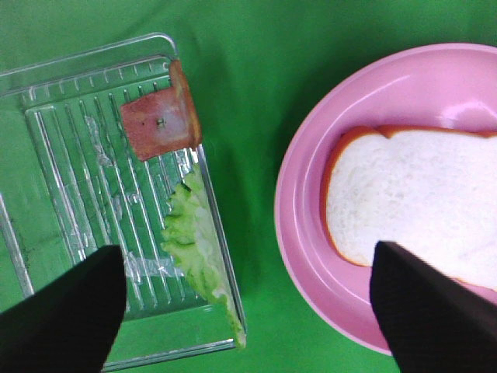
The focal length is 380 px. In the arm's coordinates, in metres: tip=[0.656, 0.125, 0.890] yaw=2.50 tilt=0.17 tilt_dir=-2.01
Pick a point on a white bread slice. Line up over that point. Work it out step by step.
White bread slice: at (418, 188)
Going straight down, the gripper lands at: (250, 170)
Gap right in the picture ≈ 0.107 m
Gap up in the picture ≈ -0.003 m
Picture right, in the arm's axes = (cos(yaw), sin(yaw)) = (cos(2.50), sin(2.50)) = (-0.801, 0.598)
Picture up, in the arm's axes = (-sin(yaw), cos(yaw)) = (-0.598, -0.801)
Move = gap right × picture right + gap up × picture up = 0.107 × (-0.801, 0.598) + (-0.003) × (-0.598, -0.801) = (-0.084, 0.066) m
New position = tip + move = (0.656, 0.125) + (-0.084, 0.066) = (0.572, 0.191) m
Distance to move = √((-0.084)² + 0.066²) = 0.107 m
Lined up to begin with (within 0.02 m)? 0.107 ≥ 0.02, so no
